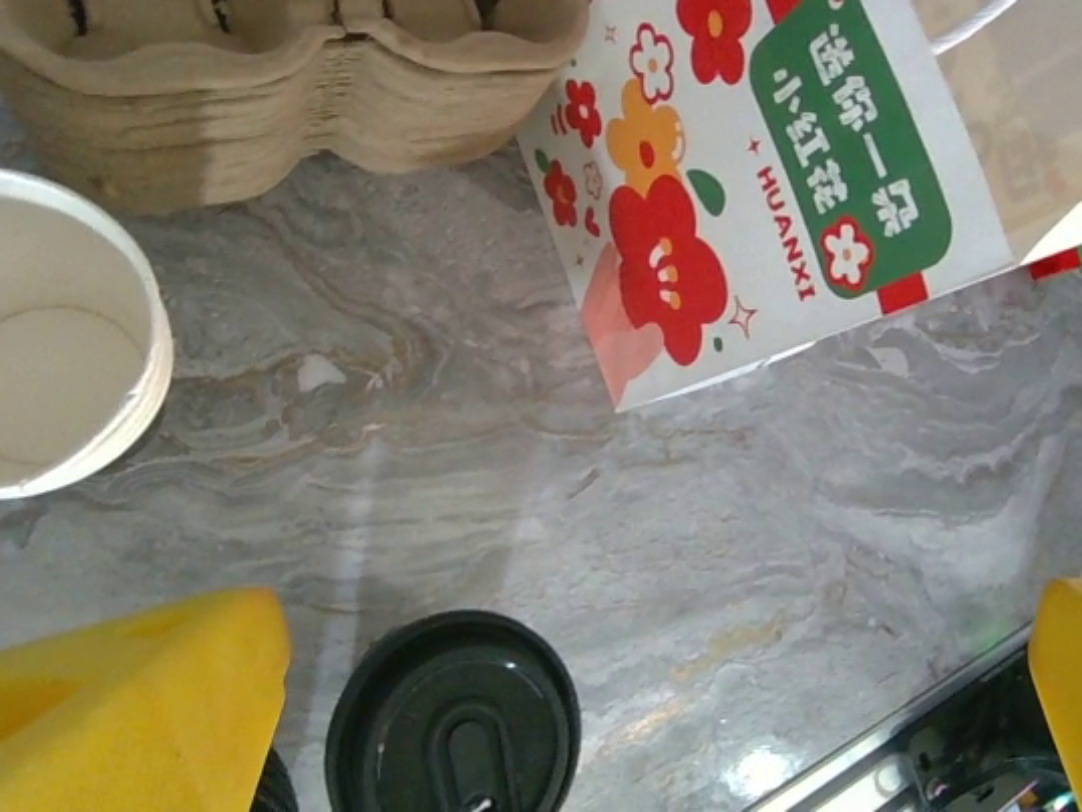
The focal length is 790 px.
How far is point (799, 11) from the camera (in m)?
0.255
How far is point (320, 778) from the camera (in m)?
0.349
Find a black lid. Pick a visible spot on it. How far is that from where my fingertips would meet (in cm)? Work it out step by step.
Where the fingertips would meet: at (654, 627), depth ≈ 9.3 cm
Black lid: at (455, 722), depth ≈ 26.7 cm
Ahead = object depth - fingertip depth = 26.7 - 9.3 = 17.4 cm
Right of the fingertips ≈ -6.5 cm
Down from the fingertips ≈ 9.8 cm
Distance = sqrt(ahead^2 + right^2 + down^2) = sqrt(17.4^2 + (-6.5)^2 + 9.8^2) = 21.0 cm
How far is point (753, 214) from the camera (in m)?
0.301
